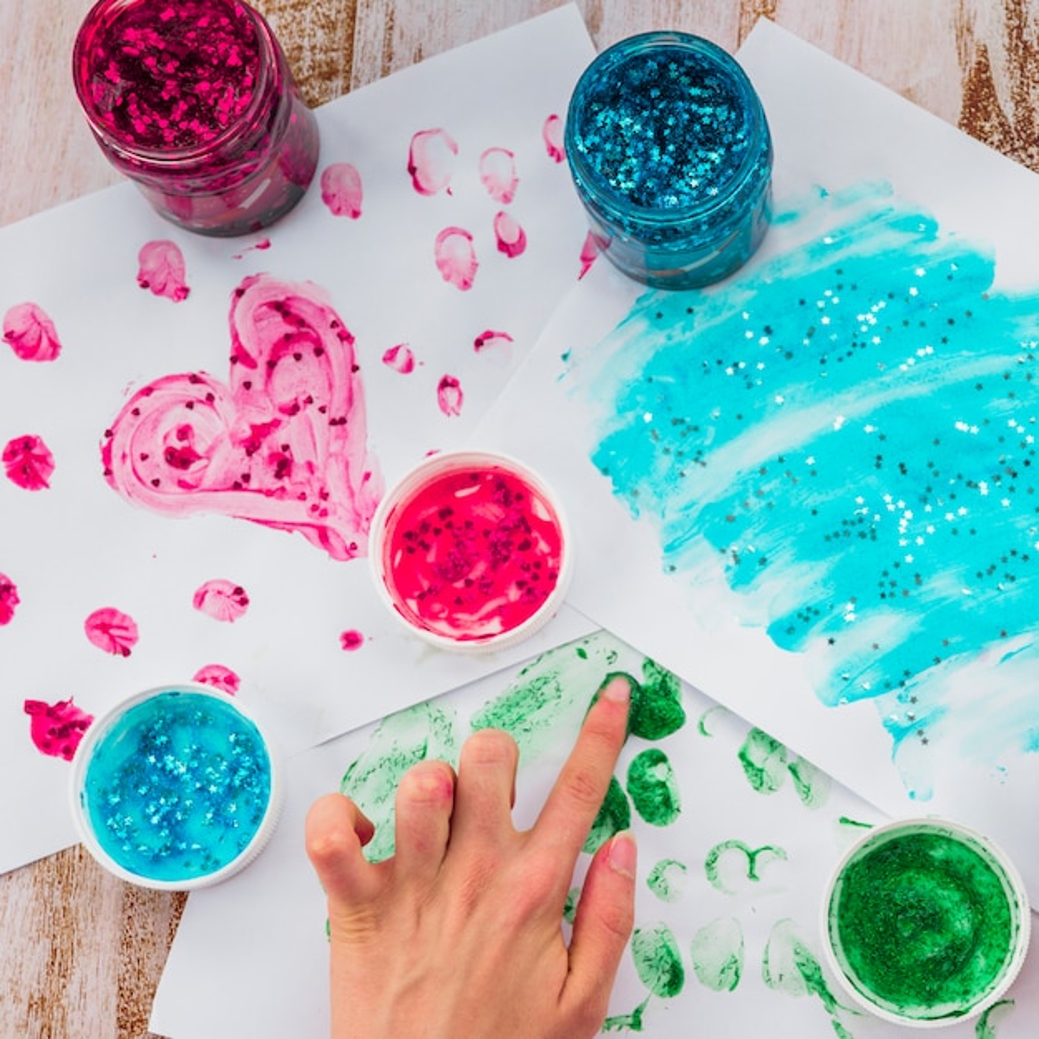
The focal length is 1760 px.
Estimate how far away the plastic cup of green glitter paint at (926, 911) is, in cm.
51.1
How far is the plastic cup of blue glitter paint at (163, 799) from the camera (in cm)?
53.0
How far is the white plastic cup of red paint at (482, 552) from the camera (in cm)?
53.0
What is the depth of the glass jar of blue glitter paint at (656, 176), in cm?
50.0
